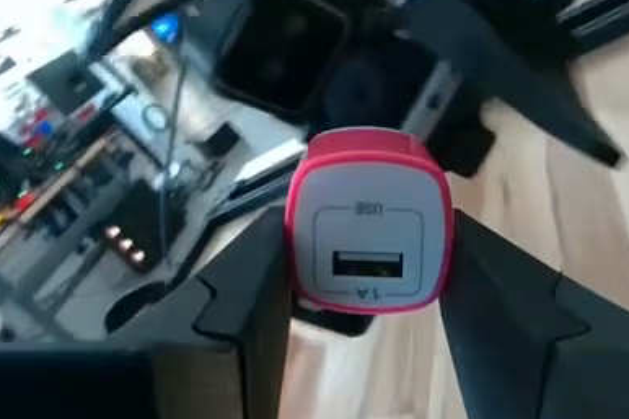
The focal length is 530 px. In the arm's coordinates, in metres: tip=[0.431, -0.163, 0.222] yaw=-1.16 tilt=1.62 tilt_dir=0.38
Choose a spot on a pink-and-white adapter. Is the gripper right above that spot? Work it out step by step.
Pink-and-white adapter: at (369, 230)
Where the gripper would land: (373, 236)
Gap right in the image ≈ 0.003 m
Gap up in the image ≈ -0.018 m
Image right, in the arm's axes = (cos(yaw), sin(yaw)) = (cos(-1.16), sin(-1.16)) = (0.399, -0.917)
Image up, in the arm's axes = (-sin(yaw), cos(yaw)) = (0.917, 0.399)
Move = gap right × image right + gap up × image up = 0.003 × (0.399, -0.917) + (-0.018) × (0.917, 0.399) = (-0.015, -0.010) m
New position = tip + move = (0.431, -0.163) + (-0.015, -0.010) = (0.416, -0.173) m
Distance to move = √((-0.015)² + (-0.010)²) = 0.018 m
Lined up (within 0.02 m)? 0.018 < 0.02, so yes
